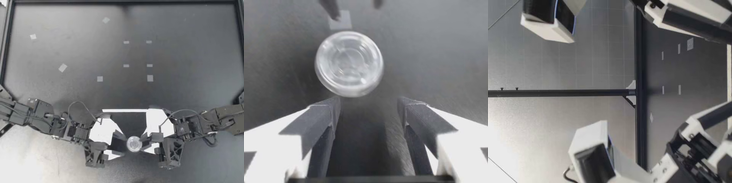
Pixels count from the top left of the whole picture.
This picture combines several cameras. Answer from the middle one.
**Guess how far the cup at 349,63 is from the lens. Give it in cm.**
Close to 17cm.

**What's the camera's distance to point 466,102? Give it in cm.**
About 19cm from the camera.

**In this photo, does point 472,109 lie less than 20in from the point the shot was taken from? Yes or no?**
yes

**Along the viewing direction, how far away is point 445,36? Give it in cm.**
It's roughly 21cm from the lens.

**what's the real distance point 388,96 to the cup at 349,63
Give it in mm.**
Approximately 41mm.

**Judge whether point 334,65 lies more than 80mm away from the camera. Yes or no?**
yes

